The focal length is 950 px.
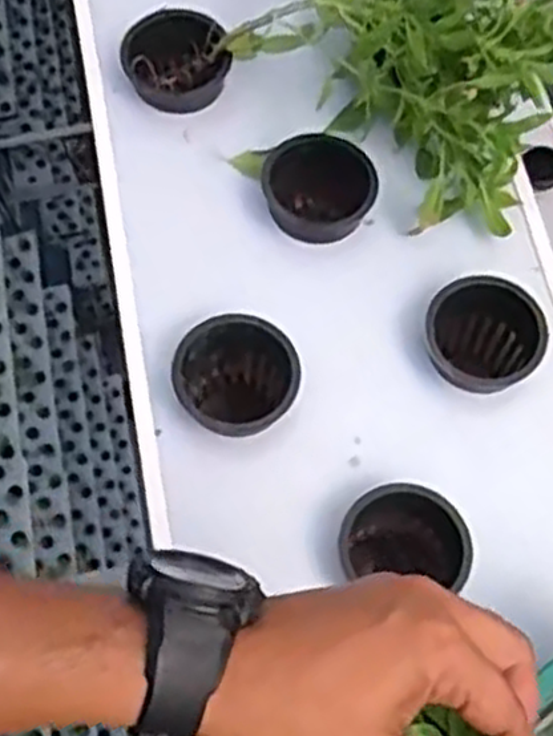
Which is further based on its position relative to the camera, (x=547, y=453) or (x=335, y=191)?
(x=335, y=191)

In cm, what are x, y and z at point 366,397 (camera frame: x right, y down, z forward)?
(5.8, 1.9, 60.4)

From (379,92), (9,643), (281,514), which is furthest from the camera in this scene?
(379,92)

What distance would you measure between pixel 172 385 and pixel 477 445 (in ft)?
0.646

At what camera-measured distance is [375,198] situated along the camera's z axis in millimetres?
650

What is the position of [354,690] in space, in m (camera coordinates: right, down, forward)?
(0.026, 0.109, 0.315)

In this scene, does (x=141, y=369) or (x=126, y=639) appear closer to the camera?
(x=126, y=639)

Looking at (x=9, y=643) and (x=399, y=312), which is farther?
(x=399, y=312)

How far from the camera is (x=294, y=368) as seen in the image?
58.3cm

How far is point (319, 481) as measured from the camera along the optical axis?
588 mm

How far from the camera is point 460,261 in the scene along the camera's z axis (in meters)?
0.633

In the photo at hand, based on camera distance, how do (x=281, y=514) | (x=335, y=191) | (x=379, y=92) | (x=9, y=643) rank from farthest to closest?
(x=335, y=191) → (x=379, y=92) → (x=281, y=514) → (x=9, y=643)

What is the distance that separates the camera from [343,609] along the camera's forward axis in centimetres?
33.9

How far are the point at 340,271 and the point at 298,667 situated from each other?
365 millimetres

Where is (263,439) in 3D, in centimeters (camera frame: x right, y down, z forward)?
(-0.8, 4.5, 59.9)

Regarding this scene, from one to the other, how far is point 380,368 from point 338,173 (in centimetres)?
17.4

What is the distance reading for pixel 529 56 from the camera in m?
0.615

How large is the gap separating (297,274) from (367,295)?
0.050 metres

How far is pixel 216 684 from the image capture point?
1.029ft

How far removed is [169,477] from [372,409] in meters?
0.135

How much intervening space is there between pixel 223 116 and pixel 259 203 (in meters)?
0.078

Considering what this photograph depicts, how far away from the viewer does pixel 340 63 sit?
0.677 meters

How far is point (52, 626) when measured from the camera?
308 millimetres
